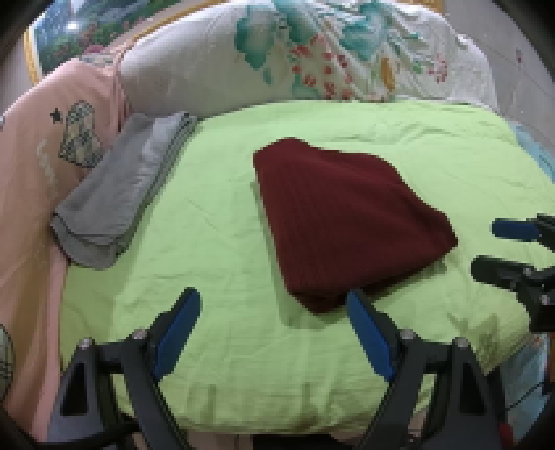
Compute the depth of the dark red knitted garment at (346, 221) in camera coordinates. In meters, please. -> 0.244 metres
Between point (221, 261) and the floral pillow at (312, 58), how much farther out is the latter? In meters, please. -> 0.178 metres
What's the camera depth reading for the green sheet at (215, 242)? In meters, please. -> 0.335 metres
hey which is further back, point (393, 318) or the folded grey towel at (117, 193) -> the folded grey towel at (117, 193)
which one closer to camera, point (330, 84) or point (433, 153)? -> point (433, 153)
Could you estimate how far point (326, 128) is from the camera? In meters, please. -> 0.462 metres
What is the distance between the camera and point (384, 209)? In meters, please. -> 0.260 metres
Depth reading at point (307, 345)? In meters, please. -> 0.218 metres
